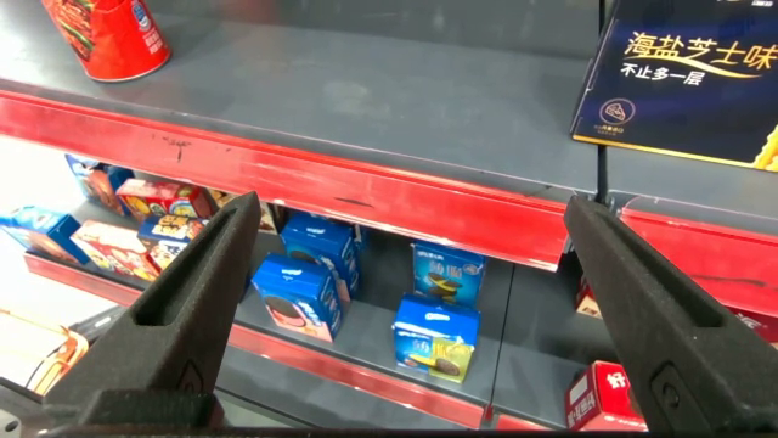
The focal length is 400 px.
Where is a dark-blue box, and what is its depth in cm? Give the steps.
Pixel: (435, 326)
Endpoints: (393, 326), (474, 348)
Size in the image = √((474 - 393)² + (348 - 326)²) = 84 px
True size ≈ 10.3 cm
Depth = focal length · true size / size in the image = 400 · 10.3 / 84 = 49.0 cm
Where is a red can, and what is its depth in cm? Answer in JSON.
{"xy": [110, 31], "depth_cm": 29.8}
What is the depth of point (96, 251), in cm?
64.1
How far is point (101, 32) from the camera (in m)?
0.30
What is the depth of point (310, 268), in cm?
54.3
